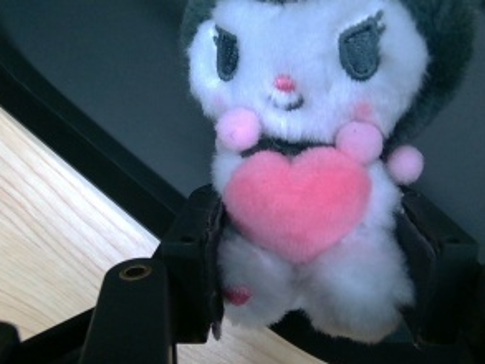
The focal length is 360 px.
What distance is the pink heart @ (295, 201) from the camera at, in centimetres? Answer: About 6 cm.
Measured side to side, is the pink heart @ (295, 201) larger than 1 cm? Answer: Yes.
